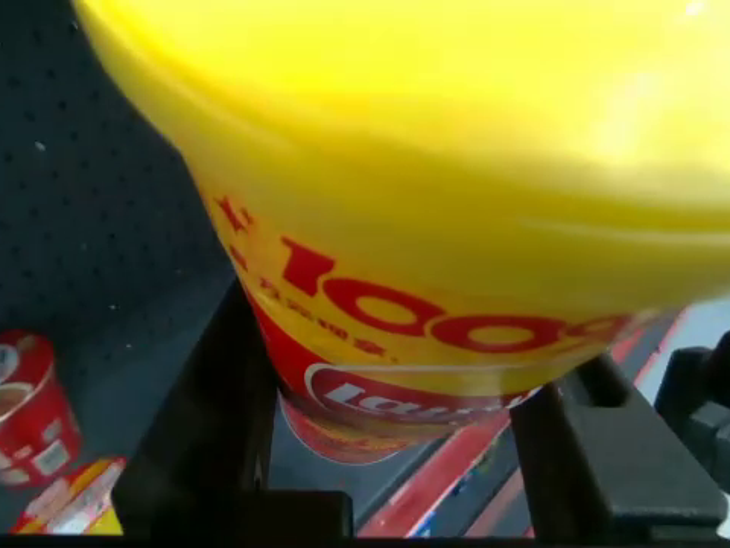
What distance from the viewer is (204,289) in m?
0.549

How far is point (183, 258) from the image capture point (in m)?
0.514

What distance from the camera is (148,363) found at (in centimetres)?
47.8

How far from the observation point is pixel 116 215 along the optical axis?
0.431 metres

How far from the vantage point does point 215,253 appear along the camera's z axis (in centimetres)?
55.3

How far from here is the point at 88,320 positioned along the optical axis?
0.448m

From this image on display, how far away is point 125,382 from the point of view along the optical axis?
0.457m
